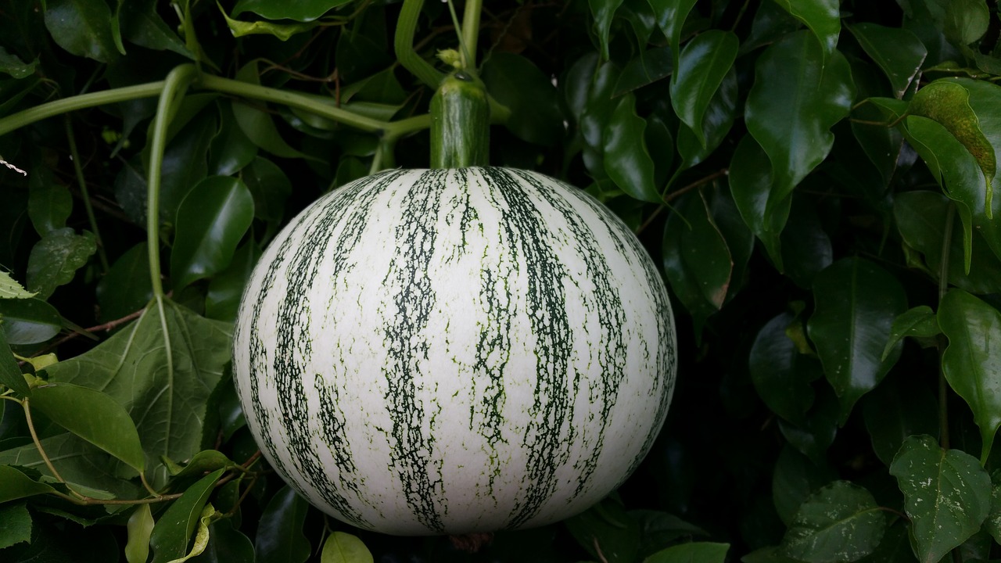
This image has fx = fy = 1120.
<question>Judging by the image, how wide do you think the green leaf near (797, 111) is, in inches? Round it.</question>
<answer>The green leaf near (797, 111): about 2 inches.</answer>
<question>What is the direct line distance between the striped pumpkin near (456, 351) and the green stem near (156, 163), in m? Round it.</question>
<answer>About 0.22 meters, straight-line.</answer>
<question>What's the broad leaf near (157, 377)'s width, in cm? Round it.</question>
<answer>roughly 9 centimeters</answer>
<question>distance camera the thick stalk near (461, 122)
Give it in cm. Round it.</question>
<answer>56 centimeters.</answer>
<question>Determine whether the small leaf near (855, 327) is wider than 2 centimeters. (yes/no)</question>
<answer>yes</answer>
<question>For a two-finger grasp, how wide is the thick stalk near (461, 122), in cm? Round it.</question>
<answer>About 3 centimeters across.</answer>
